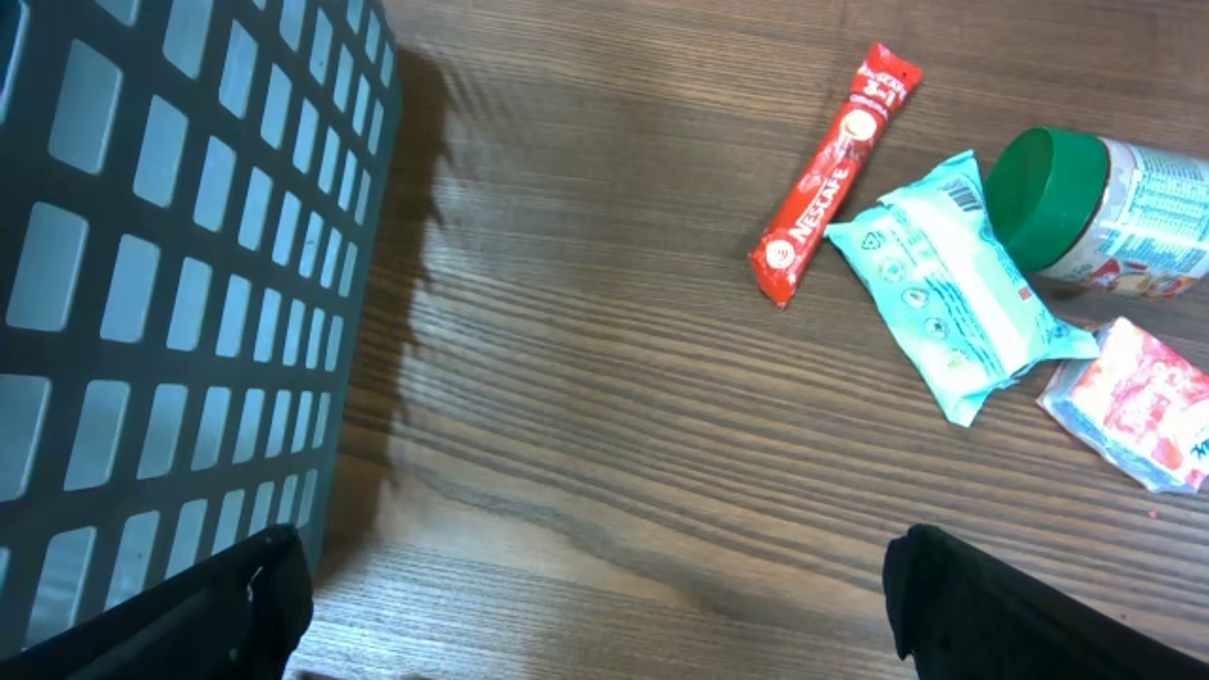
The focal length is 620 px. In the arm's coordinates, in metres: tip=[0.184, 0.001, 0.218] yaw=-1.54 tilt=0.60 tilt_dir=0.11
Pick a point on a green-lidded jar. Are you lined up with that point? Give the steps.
Green-lidded jar: at (1098, 201)
Spot straight below the gripper: (626, 465)
Gap right in the image ~ 0.207 m
Gap up in the image ~ 0.120 m
Image right, in the arm's axes = (cos(yaw), sin(yaw)) = (cos(-1.54), sin(-1.54)) = (0.031, -1.000)
Image up, in the arm's axes = (-sin(yaw), cos(yaw)) = (1.000, 0.031)
Move = gap right * image right + gap up * image up = 0.207 * (0.031, -1.000) + 0.120 * (1.000, 0.031) = (0.126, -0.203) m
Target = tip + move = (0.184, 0.001) + (0.126, -0.203) = (0.310, -0.202) m
Length of the move = sqrt(0.126**2 + (-0.203)**2) = 0.239 m
Lined up (within 0.02 m)? 0.239 >= 0.02, so no
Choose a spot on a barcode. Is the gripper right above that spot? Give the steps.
Barcode: at (958, 189)
Spot straight below the gripper: (626, 465)
Gap right in the image ~ 0.164 m
Gap up in the image ~ 0.138 m
Image right, in the arm's axes = (cos(yaw), sin(yaw)) = (cos(-1.54), sin(-1.54)) = (0.031, -1.000)
Image up, in the arm's axes = (-sin(yaw), cos(yaw)) = (1.000, 0.031)
Move = gap right * image right + gap up * image up = 0.164 * (0.031, -1.000) + 0.138 * (1.000, 0.031) = (0.143, -0.160) m
Target = tip + move = (0.184, 0.001) + (0.143, -0.160) = (0.327, -0.159) m
Length of the move = sqrt(0.143**2 + (-0.160)**2) = 0.215 m
Lined up (within 0.02 m)? 0.215 >= 0.02, so no
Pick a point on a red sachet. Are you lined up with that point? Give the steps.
Red sachet: at (888, 78)
Spot straight below the gripper: (626, 465)
Gap right in the image ~ 0.143 m
Gap up in the image ~ 0.210 m
Image right, in the arm's axes = (cos(yaw), sin(yaw)) = (cos(-1.54), sin(-1.54)) = (0.031, -1.000)
Image up, in the arm's axes = (-sin(yaw), cos(yaw)) = (1.000, 0.031)
Move = gap right * image right + gap up * image up = 0.143 * (0.031, -1.000) + 0.210 * (1.000, 0.031) = (0.214, -0.136) m
Target = tip + move = (0.184, 0.001) + (0.214, -0.136) = (0.398, -0.135) m
Length of the move = sqrt(0.214**2 + (-0.136)**2) = 0.254 m
Lined up (within 0.02 m)? 0.254 >= 0.02, so no
